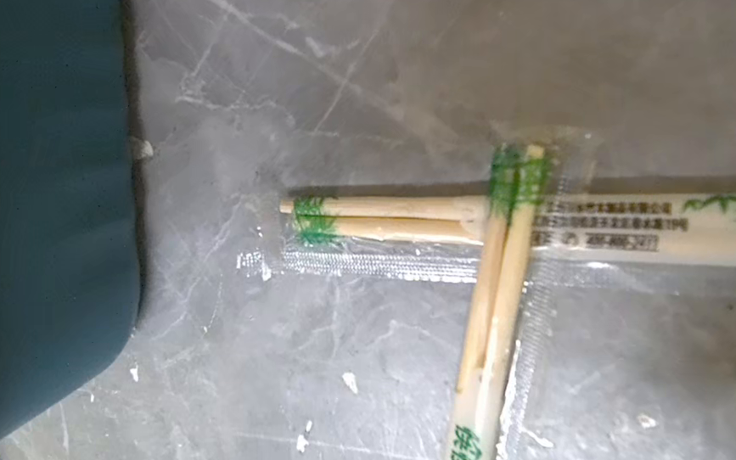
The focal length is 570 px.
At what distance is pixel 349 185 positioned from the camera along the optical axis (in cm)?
14.4

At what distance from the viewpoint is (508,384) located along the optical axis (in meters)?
0.14

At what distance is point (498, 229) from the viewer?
12.9 centimetres

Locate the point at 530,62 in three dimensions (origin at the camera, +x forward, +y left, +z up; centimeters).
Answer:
(12.2, -3.3, 3.2)

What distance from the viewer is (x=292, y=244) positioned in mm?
154

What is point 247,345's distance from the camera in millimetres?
169

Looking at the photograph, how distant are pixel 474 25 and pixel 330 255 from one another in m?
0.06

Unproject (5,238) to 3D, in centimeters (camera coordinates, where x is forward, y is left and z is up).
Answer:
(12.2, 8.3, -0.2)

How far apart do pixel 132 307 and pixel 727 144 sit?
157 mm

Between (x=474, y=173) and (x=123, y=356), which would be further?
(x=123, y=356)

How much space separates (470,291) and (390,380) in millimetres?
33

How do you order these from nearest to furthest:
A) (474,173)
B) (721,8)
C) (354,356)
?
(721,8), (474,173), (354,356)

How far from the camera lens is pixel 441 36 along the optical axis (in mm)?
127

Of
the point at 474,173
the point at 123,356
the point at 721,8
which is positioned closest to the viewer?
the point at 721,8

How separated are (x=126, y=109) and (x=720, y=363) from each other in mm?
156

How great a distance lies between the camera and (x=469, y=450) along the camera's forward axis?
0.14 m

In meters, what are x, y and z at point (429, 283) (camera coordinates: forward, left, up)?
(0.142, -0.014, -0.012)

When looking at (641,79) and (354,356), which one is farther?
(354,356)

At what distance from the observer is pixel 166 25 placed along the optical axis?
155mm

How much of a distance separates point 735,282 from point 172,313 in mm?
147

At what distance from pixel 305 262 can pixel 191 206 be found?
0.132 feet

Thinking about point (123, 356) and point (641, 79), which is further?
point (123, 356)

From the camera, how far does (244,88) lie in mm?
150
